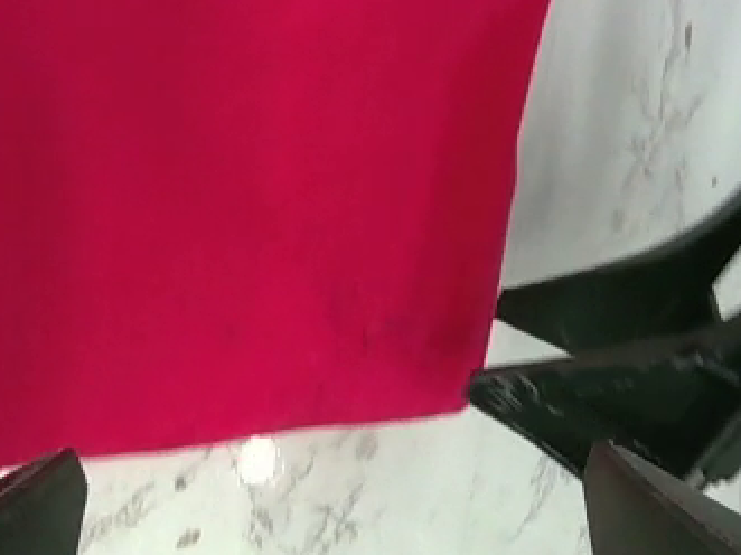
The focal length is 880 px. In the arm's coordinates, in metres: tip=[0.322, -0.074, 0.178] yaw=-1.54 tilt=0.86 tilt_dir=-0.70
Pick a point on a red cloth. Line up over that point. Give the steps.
Red cloth: pixel (200, 63)
Where the gripper would land: (37, 311)
Offset right in the picture ~ 0.058 m
Offset up in the picture ~ 0.071 m
Picture right, in the arm's axes = (cos(yaw), sin(yaw)) = (cos(-1.54), sin(-1.54)) = (0.031, -1.000)
Picture up, in the arm's axes = (-sin(yaw), cos(yaw)) = (1.000, 0.031)
Move = offset right * picture right + offset up * picture up = 0.058 * (0.031, -1.000) + 0.071 * (1.000, 0.031) = (0.073, -0.056) m
Target = tip + move = (0.322, -0.074) + (0.073, -0.056) = (0.395, -0.130) m
Distance to move = sqrt(0.073**2 + (-0.056)**2) = 0.092 m
Lined up to begin with (within 0.02 m)? 0.092 >= 0.02, so no
